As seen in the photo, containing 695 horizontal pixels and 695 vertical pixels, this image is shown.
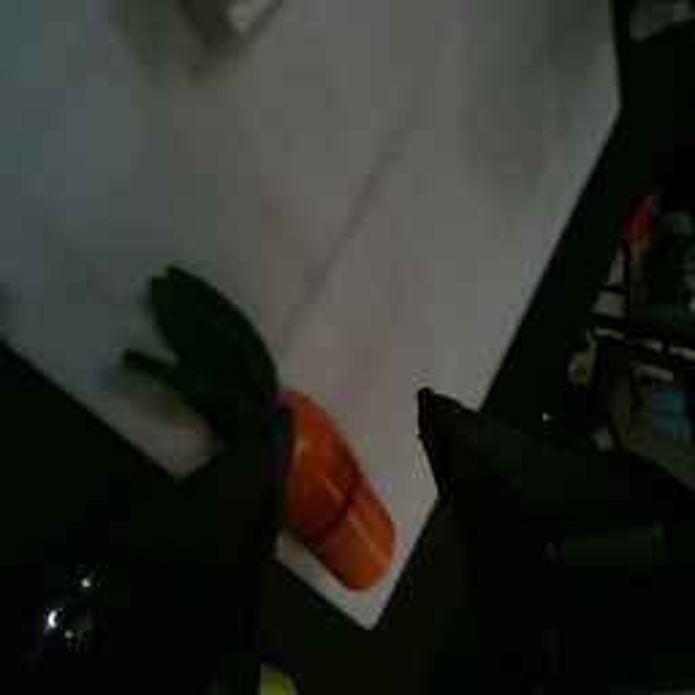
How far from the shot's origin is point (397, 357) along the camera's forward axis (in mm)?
218

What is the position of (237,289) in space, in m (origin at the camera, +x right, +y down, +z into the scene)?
(-0.041, -0.017, 0.157)

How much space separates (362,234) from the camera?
18.7 cm

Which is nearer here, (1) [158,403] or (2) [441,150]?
(1) [158,403]

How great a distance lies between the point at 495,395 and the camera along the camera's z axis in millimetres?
288

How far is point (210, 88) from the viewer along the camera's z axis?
0.444 ft

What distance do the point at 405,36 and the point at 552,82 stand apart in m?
0.13

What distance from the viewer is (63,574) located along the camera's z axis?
139 millimetres

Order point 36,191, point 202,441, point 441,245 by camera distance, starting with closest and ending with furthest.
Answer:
1. point 36,191
2. point 202,441
3. point 441,245

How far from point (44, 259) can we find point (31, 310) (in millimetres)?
12

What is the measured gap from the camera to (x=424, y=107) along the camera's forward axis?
19.3 centimetres

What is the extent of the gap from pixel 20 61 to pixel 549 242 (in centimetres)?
28.9

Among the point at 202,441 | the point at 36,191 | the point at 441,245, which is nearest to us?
the point at 36,191

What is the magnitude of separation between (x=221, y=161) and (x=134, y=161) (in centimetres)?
2.7

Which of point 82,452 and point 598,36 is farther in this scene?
point 598,36

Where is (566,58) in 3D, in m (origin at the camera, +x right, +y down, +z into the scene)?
(0.132, -0.134, 0.256)

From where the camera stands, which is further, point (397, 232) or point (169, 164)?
point (397, 232)

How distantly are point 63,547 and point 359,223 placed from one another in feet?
0.46

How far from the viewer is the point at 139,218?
0.13 metres

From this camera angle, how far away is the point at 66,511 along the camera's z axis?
13.6 centimetres

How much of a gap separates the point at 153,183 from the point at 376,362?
0.12 metres

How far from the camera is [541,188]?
0.890 feet

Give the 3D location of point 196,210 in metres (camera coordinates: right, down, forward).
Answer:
(-0.051, -0.035, 0.142)
